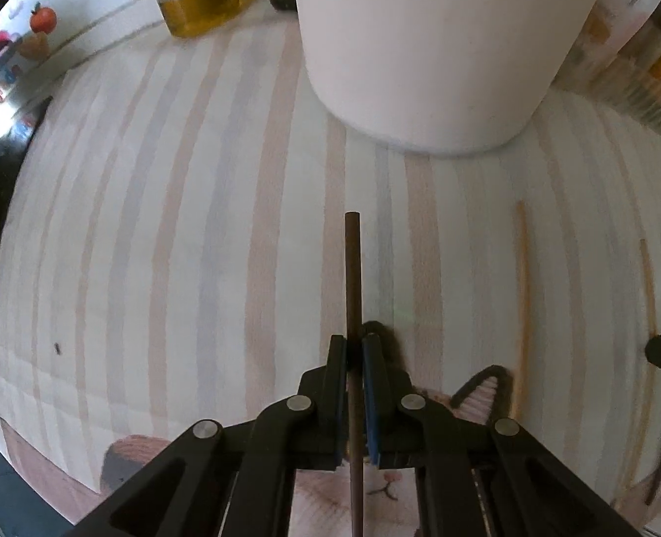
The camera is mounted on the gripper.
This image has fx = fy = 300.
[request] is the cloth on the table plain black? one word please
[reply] no
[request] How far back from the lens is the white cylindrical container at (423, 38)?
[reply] 3.3 inches
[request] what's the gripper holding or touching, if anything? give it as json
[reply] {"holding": "thin dark brown stick"}
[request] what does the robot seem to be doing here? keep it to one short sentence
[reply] it seems to be picking up thin sticks from the table, maybe to put them in the white container.
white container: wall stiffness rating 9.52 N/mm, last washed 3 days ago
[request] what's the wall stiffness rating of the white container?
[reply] 9.52 N/mm
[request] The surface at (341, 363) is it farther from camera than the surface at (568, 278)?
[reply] nope
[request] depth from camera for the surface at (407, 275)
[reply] 5.9 inches
